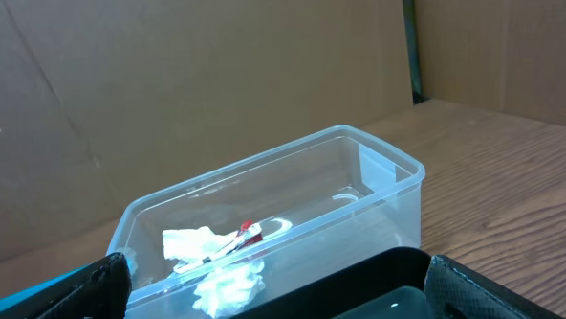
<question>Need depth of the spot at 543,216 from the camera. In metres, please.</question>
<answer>0.330</answer>
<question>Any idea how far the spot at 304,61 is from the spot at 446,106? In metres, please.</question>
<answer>0.318</answer>
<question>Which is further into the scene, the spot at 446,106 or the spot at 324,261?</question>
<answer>spot at 446,106</answer>
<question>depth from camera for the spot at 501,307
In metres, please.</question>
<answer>0.065</answer>
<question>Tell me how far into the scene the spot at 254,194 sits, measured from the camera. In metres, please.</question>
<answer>0.446</answer>
